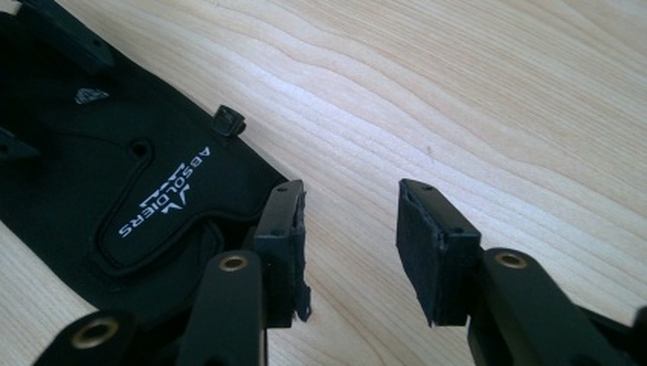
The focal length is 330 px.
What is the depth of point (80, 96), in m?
0.18
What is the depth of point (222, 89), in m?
0.20
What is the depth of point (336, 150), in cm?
17.9
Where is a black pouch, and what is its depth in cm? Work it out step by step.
Location: (138, 185)
Endpoints: (51, 269), (153, 76)
Size in the image = sqrt((153 - 51)^2 + (269 - 76)^2) = 218 px
Physical size ≈ 11.0 cm
Distance from the camera = focal length * physical size / size in the image = 330 * 11.0 / 218 = 16.7 cm
